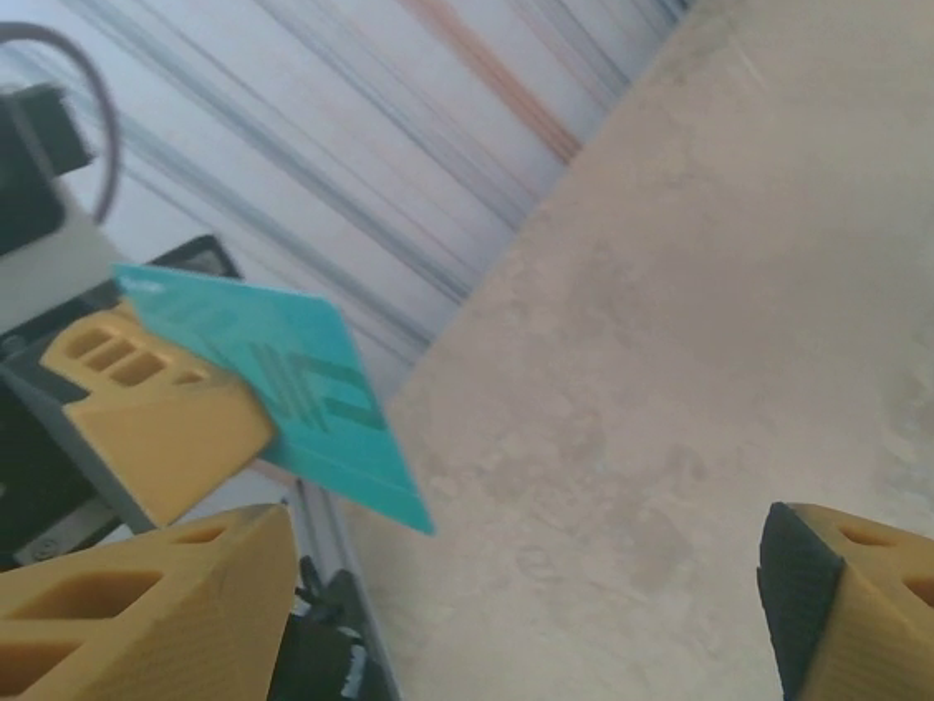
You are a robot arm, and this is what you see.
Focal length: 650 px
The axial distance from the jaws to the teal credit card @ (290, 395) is 1.5 inches.
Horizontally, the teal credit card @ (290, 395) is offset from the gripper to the left.
